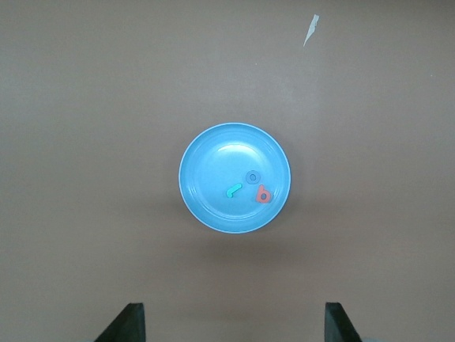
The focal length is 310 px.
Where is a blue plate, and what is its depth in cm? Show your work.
Location: (234, 169)
Edge pixels: (178, 178), (290, 178)
Size in the image = 290 - 178 = 112 px
Real size ≈ 19.8 cm
Distance = focal length * real size / size in the image = 310 * 19.8 / 112 = 54.8 cm
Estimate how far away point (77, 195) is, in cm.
57.0
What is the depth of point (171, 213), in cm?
57.7
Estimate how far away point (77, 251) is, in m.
0.588
